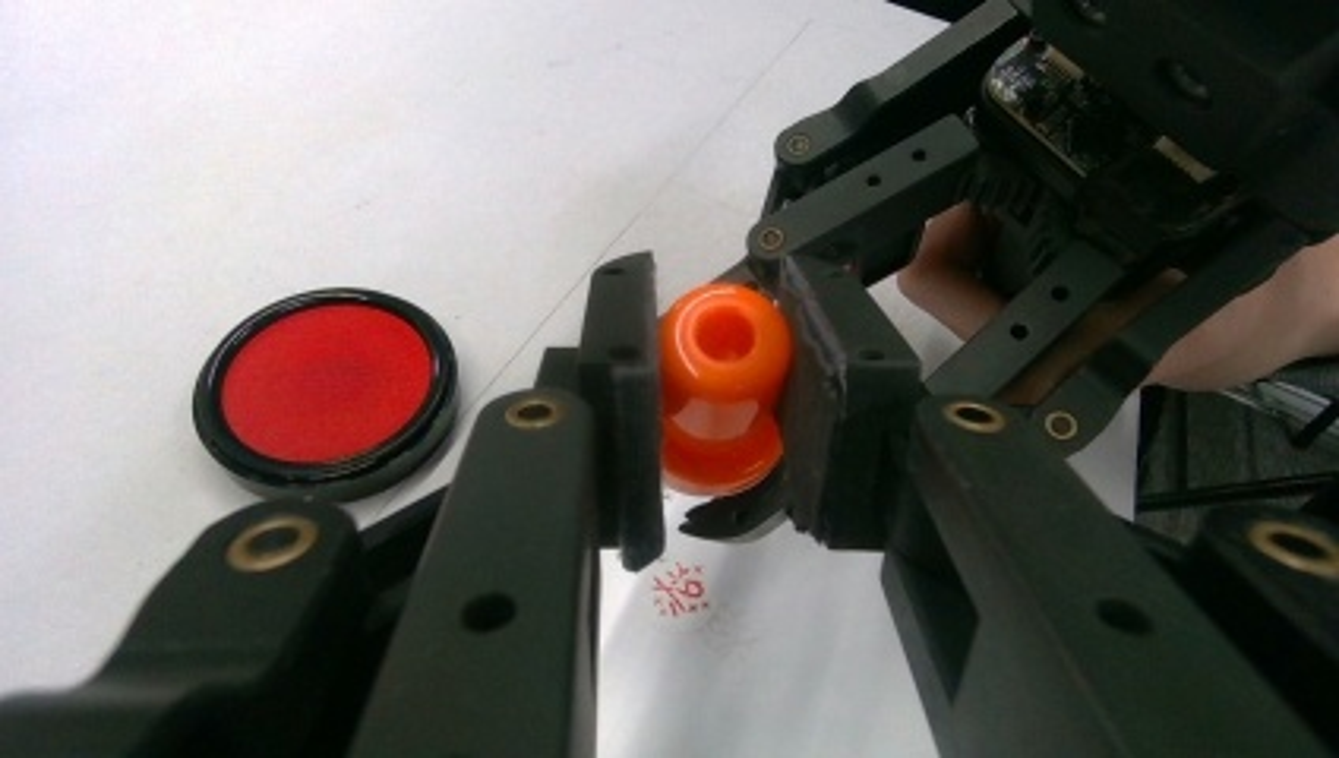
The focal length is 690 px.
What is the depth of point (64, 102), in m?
0.261
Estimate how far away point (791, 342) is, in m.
0.102
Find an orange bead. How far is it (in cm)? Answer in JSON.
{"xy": [721, 326], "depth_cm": 10.5}
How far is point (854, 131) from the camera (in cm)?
14.4
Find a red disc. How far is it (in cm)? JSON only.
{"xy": [326, 380], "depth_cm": 19.3}
